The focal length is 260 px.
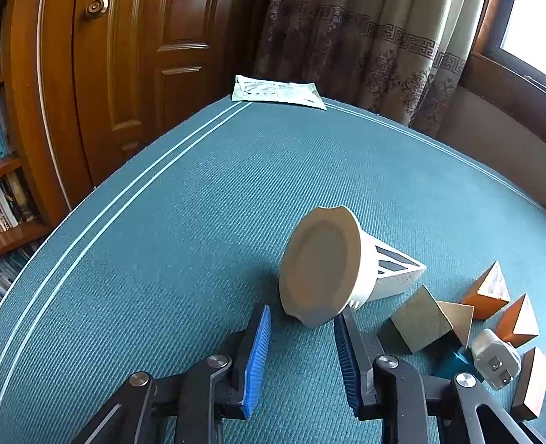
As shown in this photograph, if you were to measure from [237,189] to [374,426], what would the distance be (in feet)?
0.628

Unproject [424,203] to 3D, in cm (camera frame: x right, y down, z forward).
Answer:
(15.7, -2.2, 24.2)

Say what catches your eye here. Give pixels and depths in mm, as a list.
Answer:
- white striped wedge [399,270]: 135 mm
- white cup [322,263]: 118 mm

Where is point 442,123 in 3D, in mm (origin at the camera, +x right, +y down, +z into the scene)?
(454, -282, 580)

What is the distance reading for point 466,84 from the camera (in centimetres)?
47.8

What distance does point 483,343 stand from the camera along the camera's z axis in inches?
4.27

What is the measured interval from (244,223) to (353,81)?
2.058 ft

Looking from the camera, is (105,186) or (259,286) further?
(105,186)

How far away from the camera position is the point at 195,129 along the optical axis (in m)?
0.278

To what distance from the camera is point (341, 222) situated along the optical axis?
0.383 ft

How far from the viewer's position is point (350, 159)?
27.6 centimetres

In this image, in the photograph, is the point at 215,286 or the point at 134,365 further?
the point at 215,286

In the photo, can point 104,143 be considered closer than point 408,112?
No

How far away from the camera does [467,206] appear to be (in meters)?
0.257

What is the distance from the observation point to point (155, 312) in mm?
131

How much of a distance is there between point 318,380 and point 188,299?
0.273 ft

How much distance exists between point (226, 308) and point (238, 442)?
7.3cm

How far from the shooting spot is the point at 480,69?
426 millimetres
